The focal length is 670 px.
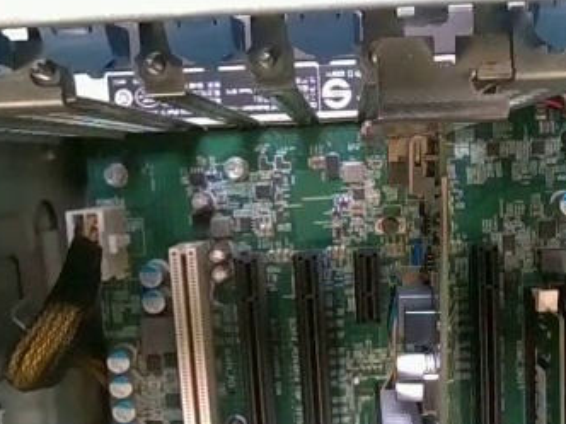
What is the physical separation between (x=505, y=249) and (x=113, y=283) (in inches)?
5.48

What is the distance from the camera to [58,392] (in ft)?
0.736

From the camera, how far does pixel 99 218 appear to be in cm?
22.0

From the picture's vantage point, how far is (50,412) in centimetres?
21.8

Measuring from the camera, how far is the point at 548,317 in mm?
224

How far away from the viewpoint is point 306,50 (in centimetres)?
11.5

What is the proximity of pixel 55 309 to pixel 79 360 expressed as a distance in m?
0.064

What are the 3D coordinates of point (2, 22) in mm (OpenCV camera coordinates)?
(-33, -23, 86)

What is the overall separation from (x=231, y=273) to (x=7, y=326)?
0.237ft

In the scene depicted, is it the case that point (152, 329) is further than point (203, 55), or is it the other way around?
point (152, 329)

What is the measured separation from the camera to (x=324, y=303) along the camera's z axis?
0.234 m

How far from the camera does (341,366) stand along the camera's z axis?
0.781ft

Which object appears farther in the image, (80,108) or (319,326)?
(319,326)

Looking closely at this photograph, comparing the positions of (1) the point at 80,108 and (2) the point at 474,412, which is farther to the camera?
(2) the point at 474,412

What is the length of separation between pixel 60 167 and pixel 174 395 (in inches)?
3.51

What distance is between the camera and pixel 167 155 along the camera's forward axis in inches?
9.41

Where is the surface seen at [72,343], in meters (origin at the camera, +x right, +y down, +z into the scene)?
(-0.055, 0.035, 0.180)

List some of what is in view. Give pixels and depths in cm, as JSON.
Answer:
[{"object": "silver bracket", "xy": [437, 84], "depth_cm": 12.6}, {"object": "motherboard", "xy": [328, 213], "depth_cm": 23.5}, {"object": "gpu", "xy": [432, 349], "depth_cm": 14.6}]
